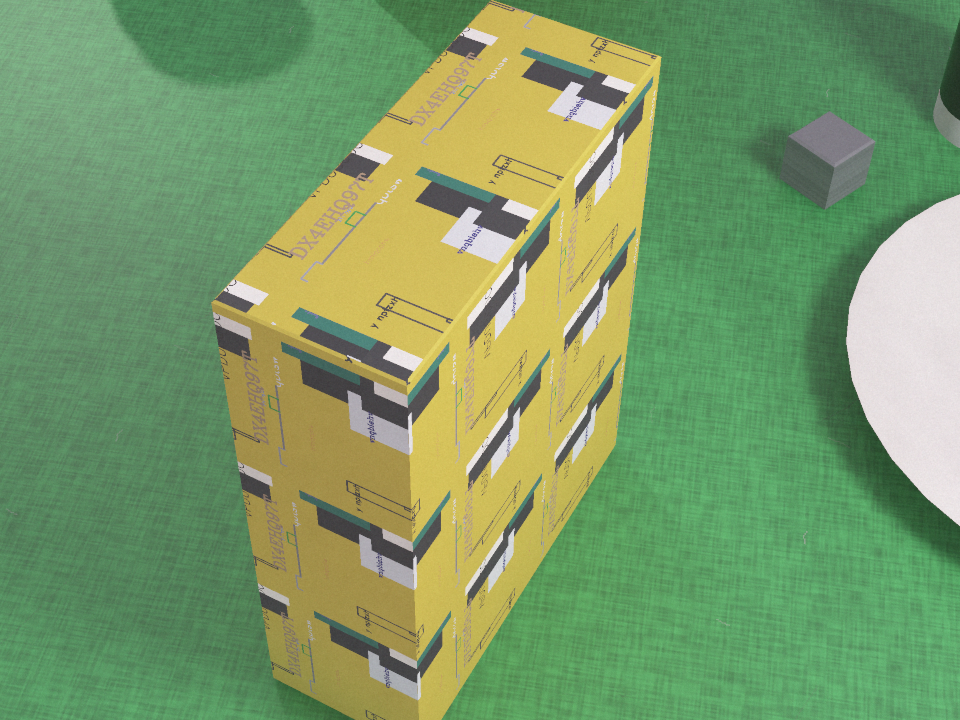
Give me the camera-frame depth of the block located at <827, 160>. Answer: Around 29.1 inches.
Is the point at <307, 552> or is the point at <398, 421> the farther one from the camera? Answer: The point at <307, 552>.
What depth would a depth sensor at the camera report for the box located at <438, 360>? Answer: Around 17.0 inches.
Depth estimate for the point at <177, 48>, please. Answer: Around 32.9 inches.
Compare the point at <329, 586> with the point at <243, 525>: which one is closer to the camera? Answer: The point at <329, 586>.
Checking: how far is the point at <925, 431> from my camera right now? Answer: Around 25.6 inches.
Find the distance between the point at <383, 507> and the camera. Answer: Around 18.3 inches.
